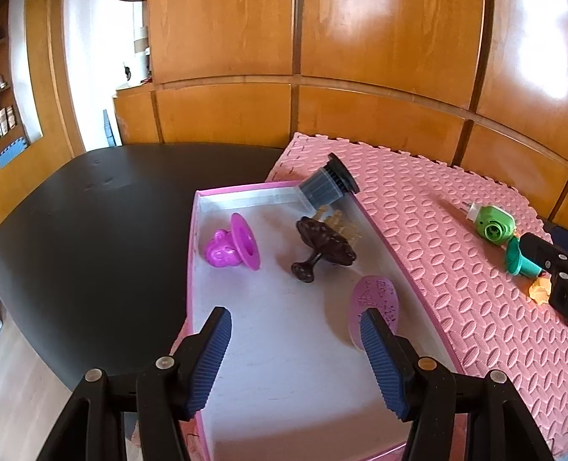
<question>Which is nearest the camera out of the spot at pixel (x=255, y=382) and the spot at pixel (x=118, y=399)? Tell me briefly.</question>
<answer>The spot at pixel (x=118, y=399).</answer>
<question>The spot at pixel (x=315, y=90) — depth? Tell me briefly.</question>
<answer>48.0 cm or so.</answer>
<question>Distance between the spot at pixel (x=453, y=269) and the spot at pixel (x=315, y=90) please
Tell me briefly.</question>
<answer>About 42.7 cm apart.</answer>
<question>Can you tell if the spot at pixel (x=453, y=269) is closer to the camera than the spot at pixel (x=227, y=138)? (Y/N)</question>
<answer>Y</answer>
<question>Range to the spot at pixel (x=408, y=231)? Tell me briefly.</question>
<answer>Its depth is about 30.8 cm.</answer>
